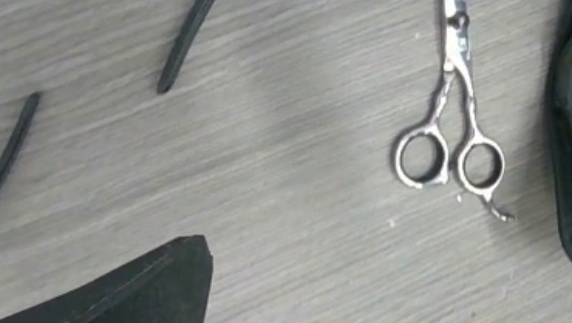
camera-to-point at (326, 104) distance ... 294 mm.
the point at (194, 203) depth from viewpoint ... 291 mm.
direct distance the point at (169, 20)–the point at (212, 180) ... 67 mm.
viewer distance to the point at (132, 195) ... 287 mm.
the point at (212, 180) camera range ... 291 mm.
the point at (132, 195) / the point at (194, 203) distance ... 24 mm.
